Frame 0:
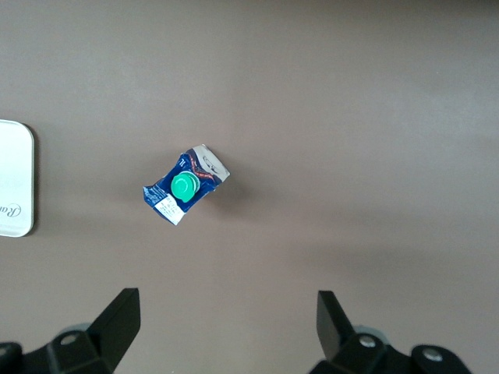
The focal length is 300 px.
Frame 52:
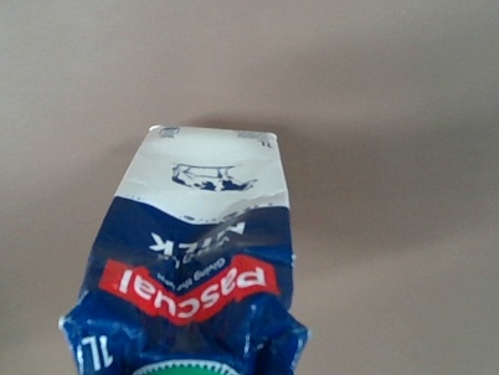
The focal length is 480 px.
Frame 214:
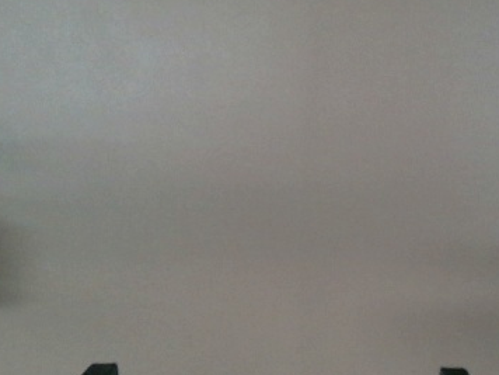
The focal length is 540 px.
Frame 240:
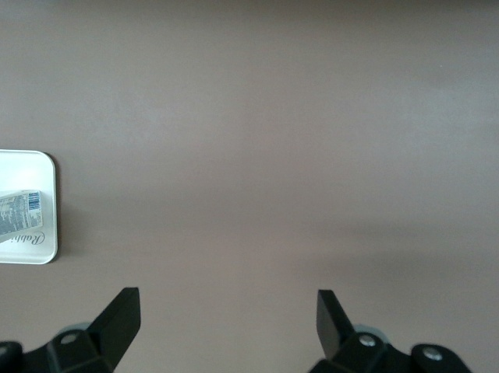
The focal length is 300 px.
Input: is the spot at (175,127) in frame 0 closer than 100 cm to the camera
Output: yes
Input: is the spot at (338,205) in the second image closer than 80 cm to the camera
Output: yes
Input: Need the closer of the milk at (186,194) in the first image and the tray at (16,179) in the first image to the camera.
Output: The milk is closest.
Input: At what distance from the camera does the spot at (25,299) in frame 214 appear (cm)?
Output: It's 62.3 cm away.
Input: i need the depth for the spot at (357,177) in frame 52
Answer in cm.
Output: I'd estimate 34.0 cm.
